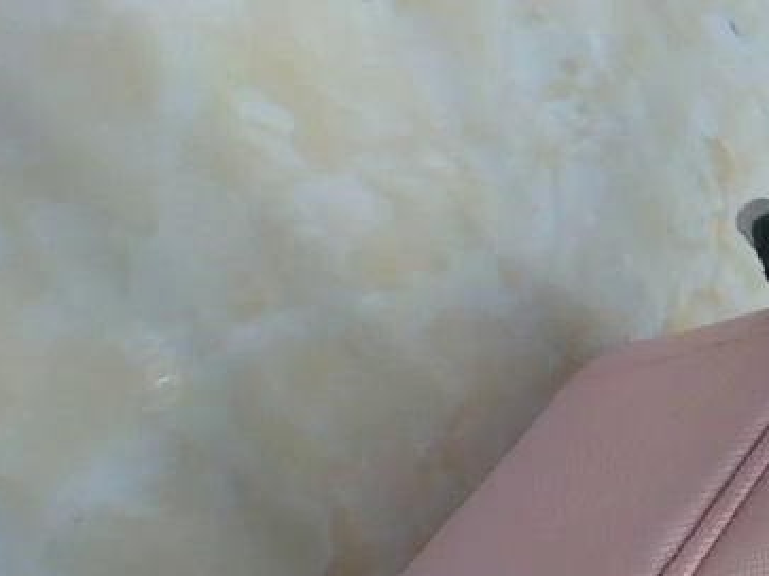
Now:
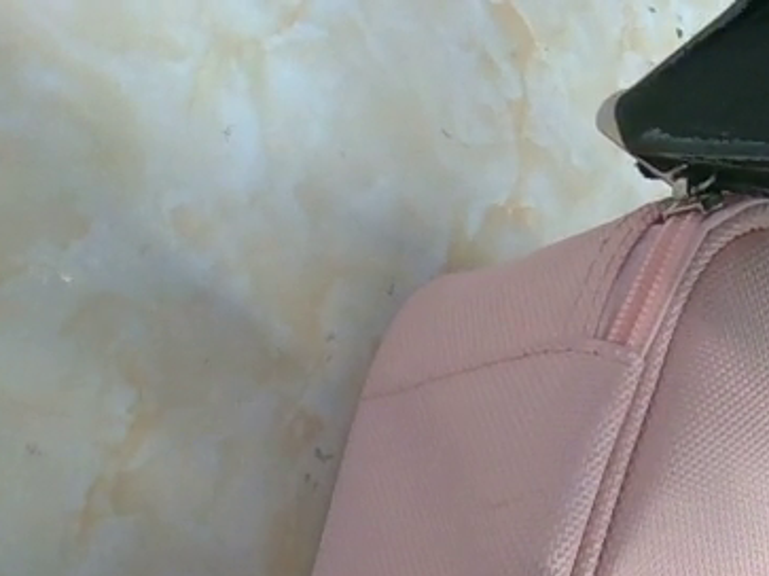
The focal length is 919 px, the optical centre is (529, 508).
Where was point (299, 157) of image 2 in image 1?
[578, 233]
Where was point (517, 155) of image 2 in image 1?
[716, 252]
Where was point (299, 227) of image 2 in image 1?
[573, 283]
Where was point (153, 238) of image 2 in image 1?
[485, 276]
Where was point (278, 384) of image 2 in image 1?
[550, 394]
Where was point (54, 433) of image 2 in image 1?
[414, 401]
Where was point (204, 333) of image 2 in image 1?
[509, 348]
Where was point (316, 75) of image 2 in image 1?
[593, 176]
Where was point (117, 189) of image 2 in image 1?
[467, 239]
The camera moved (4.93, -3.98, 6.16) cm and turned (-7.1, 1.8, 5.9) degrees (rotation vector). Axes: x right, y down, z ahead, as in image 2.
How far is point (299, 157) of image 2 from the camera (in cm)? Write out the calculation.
In image 1: (578, 233)
Lens distortion: small
Corrected for the turn = (578, 233) rotated by (7.1, -1.8, -5.9) degrees = (515, 102)
Disparity in x = 515 - 299 = 216 px
Pixels from centre = 515 - 529 = -14 px
Depth = (focal length × move right - pixels from centre × move ahead) / disparity = (919 × 4.93 - (-14) × 6.16) / 216 = (4530.67 - (-86.24)) / 216 = 4616.91 / 216 = 21.4 cm
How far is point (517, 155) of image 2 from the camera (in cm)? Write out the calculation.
In image 1: (716, 252)
Lens distortion: small
Corrected for the turn = (716, 252) rotated by (7.1, -1.8, -5.9) degrees = (660, 109)
Disparity in x = 660 - 517 = 143 px
Pixels from centre = 660 - 529 = 131 px
Depth = (focal length × move right - pixels from centre × move ahead) / disparity = (919 × 4.93 - 131 × 6.16) / 143 = (4530.67 - 806.96) / 143 = 3723.71 / 143 = 26.0 cm
